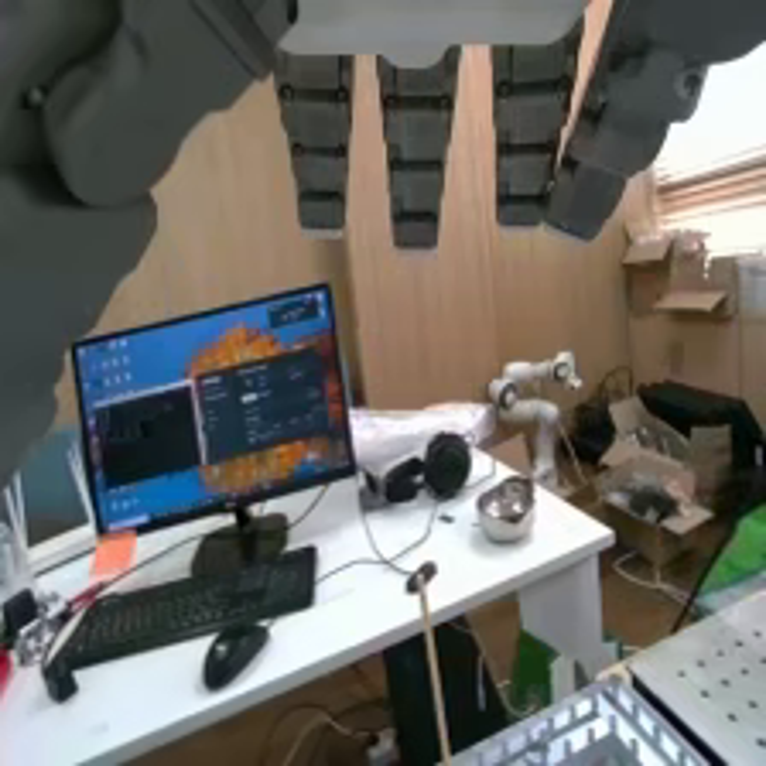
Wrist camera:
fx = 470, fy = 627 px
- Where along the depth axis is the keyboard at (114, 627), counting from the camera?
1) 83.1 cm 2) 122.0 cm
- 1
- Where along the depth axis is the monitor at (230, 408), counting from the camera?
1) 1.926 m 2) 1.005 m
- 2
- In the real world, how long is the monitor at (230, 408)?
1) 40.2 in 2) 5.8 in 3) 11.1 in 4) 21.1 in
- 4
